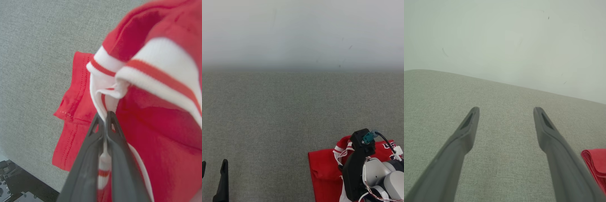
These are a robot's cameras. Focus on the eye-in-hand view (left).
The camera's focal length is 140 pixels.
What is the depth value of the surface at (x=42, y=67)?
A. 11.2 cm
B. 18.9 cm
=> B
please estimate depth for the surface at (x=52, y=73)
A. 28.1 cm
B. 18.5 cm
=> B
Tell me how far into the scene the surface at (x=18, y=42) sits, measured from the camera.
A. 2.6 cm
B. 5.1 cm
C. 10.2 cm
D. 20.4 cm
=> D
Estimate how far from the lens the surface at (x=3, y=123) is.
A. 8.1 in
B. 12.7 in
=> A
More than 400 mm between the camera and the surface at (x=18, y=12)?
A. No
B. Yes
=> A
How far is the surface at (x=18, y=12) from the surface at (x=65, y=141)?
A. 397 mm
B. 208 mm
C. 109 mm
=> B
